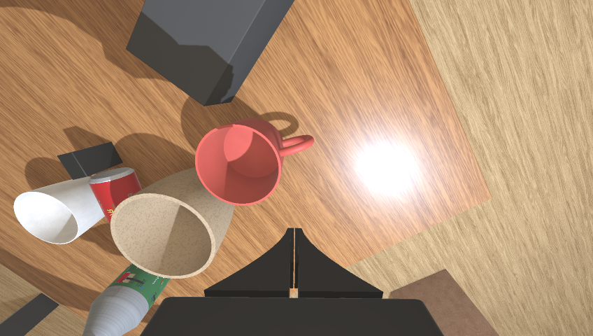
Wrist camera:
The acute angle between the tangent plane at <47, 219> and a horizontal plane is 85 degrees.
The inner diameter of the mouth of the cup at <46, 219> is 0.082 m.
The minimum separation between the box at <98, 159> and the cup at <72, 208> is 0.030 m.
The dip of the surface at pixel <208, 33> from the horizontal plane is 0 degrees.
